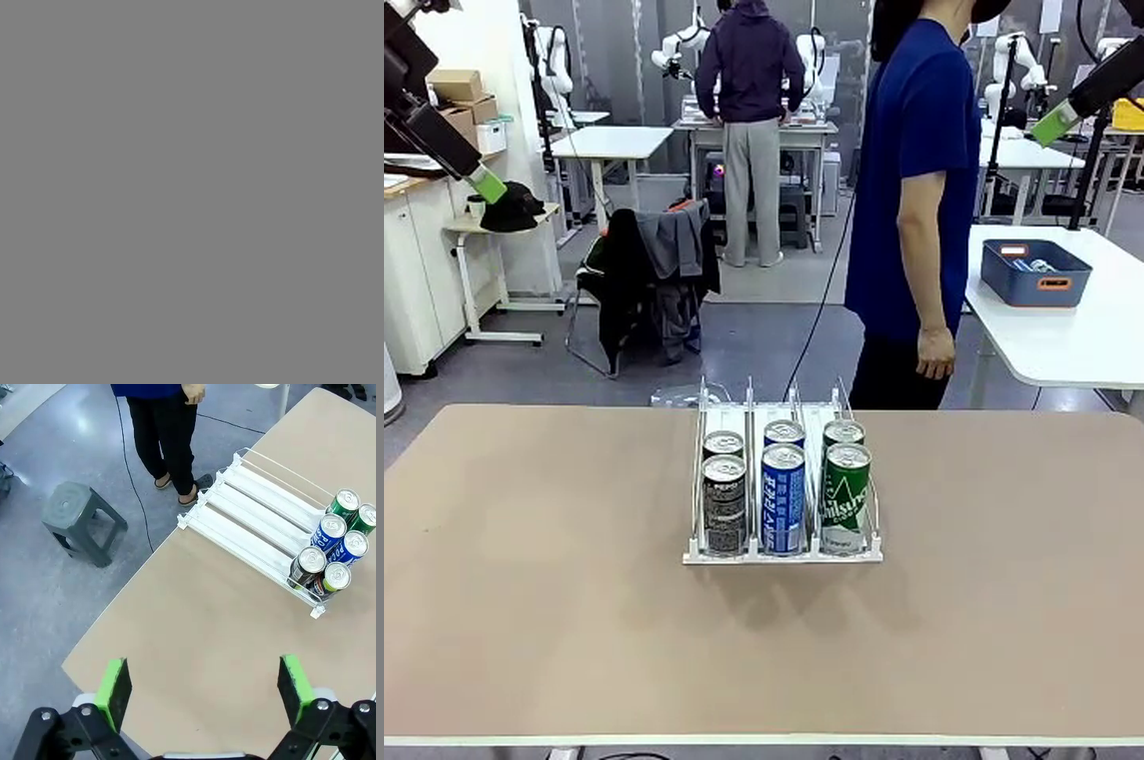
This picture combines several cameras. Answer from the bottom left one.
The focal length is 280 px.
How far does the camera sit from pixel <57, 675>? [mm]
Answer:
1510 millimeters
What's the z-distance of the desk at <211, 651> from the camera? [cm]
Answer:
56.3 centimeters
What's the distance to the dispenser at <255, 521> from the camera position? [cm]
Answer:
63.8 centimeters
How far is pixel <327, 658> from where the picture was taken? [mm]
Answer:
522 millimeters
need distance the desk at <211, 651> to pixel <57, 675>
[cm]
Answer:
135.1 centimeters
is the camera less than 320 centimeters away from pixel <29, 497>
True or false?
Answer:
True
